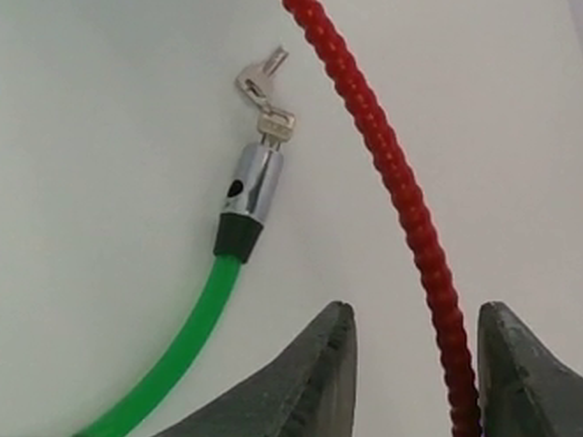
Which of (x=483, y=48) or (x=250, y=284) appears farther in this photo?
(x=483, y=48)

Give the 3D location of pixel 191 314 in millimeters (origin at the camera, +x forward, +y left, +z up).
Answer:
(365, 45, -45)

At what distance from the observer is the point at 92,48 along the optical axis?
350 millimetres

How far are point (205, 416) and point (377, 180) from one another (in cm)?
37.0

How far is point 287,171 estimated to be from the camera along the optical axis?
1.353 feet

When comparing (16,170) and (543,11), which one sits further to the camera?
(543,11)

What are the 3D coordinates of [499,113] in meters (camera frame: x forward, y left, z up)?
(0.545, -0.154, 0.078)

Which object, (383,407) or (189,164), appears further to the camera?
(383,407)

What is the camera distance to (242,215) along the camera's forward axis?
36.5 cm

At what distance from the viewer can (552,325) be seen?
0.56 m

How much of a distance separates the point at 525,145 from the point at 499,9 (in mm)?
105

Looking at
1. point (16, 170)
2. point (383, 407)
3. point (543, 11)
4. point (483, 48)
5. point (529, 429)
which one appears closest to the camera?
point (529, 429)

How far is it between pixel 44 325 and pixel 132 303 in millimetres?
39

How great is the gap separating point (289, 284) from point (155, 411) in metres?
0.10

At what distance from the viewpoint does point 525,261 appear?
547 millimetres

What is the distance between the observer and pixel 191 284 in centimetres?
36.7

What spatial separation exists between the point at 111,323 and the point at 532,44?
1.325ft

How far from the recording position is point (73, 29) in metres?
0.34

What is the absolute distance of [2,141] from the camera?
0.32 metres

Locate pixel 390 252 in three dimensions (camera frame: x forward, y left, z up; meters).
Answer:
(0.458, -0.061, -0.021)

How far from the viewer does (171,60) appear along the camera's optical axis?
0.37 metres

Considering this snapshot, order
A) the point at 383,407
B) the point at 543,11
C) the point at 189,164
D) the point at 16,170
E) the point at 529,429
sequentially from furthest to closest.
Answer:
the point at 543,11, the point at 383,407, the point at 189,164, the point at 16,170, the point at 529,429

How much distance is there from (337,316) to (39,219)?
226 millimetres
